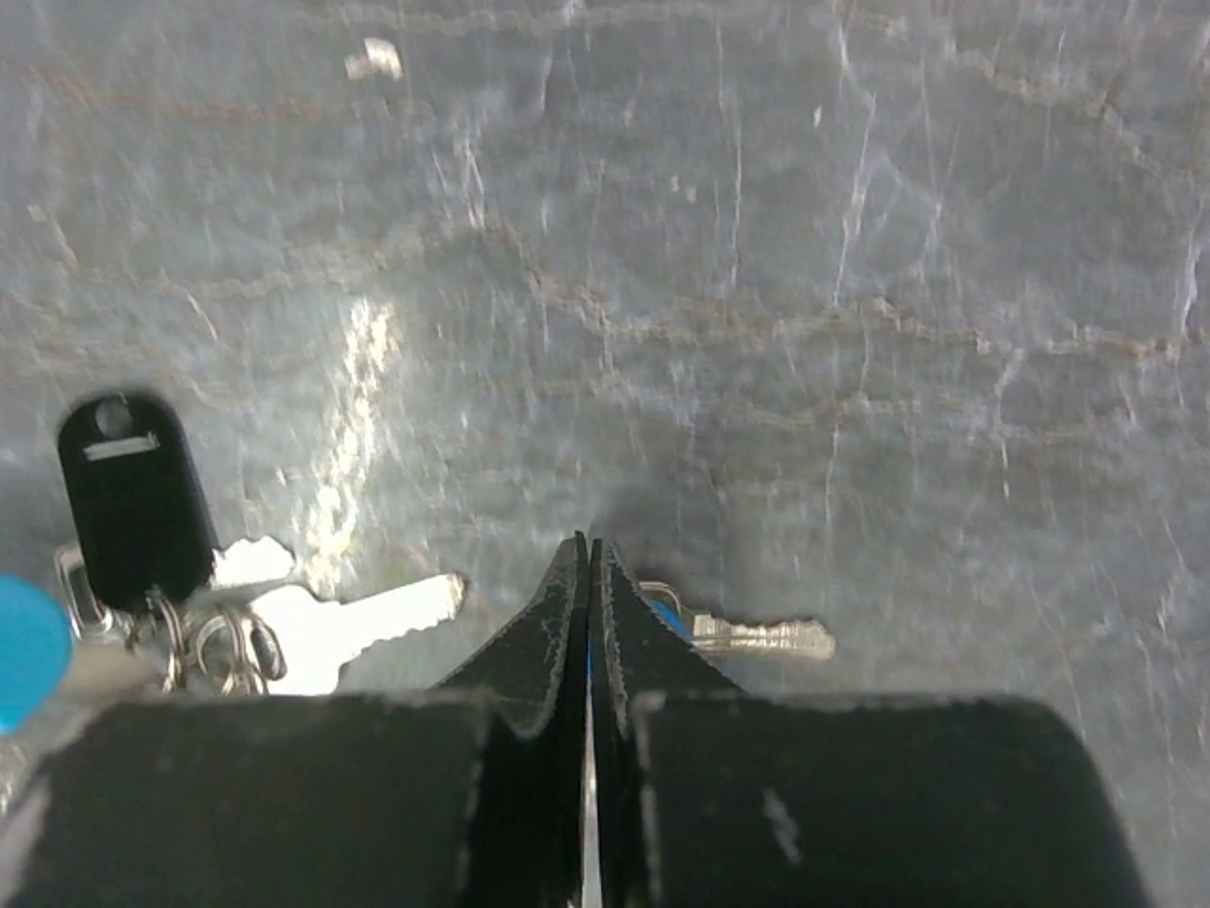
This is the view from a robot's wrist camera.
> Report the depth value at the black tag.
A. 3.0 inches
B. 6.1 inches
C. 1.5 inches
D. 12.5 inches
B.
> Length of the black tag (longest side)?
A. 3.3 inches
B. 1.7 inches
B.
